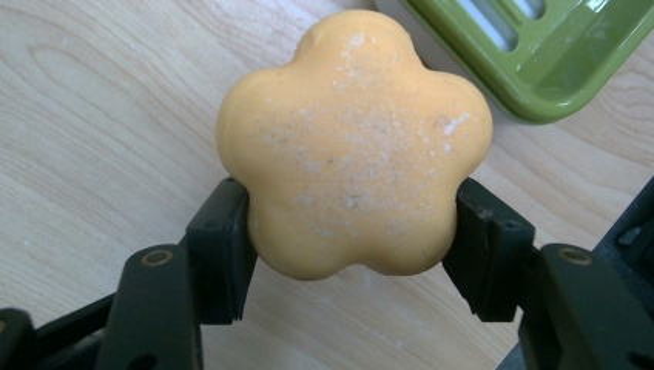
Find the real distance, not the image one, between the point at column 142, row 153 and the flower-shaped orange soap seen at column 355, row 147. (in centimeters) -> ~10.3 cm
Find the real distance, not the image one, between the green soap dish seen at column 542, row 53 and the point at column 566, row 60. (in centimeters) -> ~1.0 cm
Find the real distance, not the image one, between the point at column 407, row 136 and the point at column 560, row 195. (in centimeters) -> ~13.7 cm
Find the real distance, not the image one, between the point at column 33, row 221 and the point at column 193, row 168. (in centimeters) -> ~6.6 cm
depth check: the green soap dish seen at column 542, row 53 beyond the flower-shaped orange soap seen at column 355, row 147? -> yep
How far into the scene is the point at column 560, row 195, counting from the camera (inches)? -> ~6.5 in
